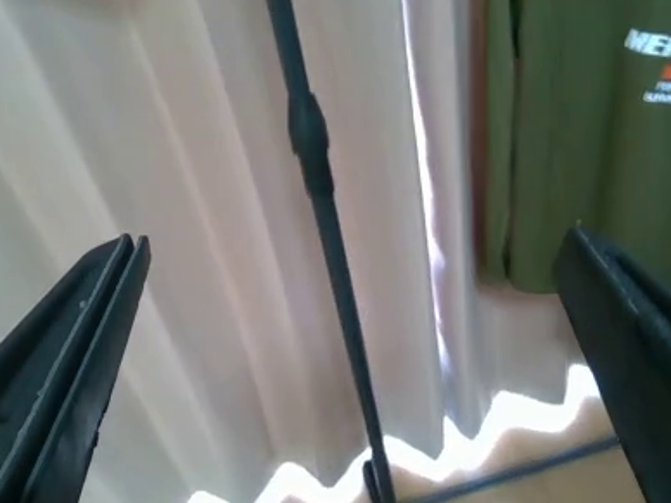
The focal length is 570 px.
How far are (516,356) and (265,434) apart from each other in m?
0.477

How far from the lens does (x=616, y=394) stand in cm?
13.7

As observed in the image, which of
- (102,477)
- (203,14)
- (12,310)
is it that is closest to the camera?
(203,14)

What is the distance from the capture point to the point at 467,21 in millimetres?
632

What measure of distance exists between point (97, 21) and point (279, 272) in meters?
0.363

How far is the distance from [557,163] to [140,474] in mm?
838

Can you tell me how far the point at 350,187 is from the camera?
74.9 cm

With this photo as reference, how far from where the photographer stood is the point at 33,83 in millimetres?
536

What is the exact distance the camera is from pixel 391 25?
0.602 metres

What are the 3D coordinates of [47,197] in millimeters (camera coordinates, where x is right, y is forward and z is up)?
(-329, 633, 61)

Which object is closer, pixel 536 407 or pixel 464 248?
pixel 464 248

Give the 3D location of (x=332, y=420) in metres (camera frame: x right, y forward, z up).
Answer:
(-0.007, 0.986, -0.296)

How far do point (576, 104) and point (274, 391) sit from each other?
2.067ft

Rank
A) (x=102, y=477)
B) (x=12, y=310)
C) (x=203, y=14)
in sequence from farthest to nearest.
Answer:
(x=102, y=477) > (x=12, y=310) > (x=203, y=14)

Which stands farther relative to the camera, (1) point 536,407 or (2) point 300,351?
(1) point 536,407

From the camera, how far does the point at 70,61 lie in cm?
54.8

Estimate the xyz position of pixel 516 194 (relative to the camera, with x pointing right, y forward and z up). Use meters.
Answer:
(0.228, 0.741, 0.073)

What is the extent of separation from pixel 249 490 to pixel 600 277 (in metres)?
1.047

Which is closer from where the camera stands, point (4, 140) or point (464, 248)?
point (4, 140)

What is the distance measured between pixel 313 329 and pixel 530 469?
1.664 ft

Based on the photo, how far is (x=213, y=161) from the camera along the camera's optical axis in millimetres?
672

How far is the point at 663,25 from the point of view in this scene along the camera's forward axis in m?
0.540

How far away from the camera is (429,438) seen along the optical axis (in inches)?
41.53
